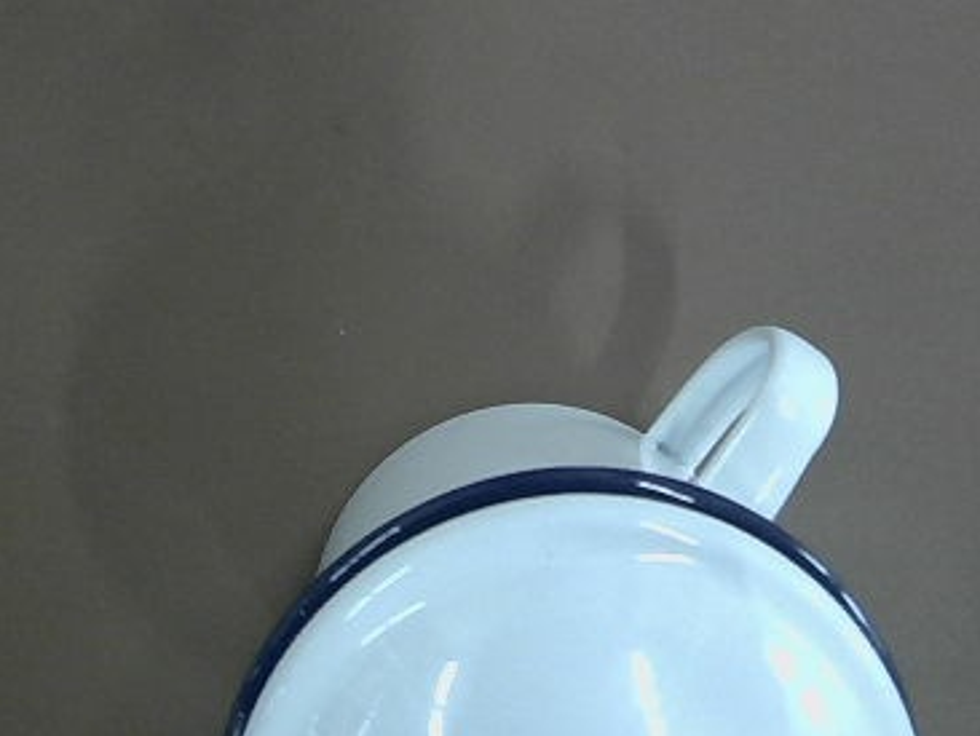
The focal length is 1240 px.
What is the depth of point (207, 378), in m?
0.28
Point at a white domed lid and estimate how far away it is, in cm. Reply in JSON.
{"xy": [574, 667], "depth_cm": 17.8}
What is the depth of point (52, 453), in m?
0.28
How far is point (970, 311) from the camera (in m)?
0.29
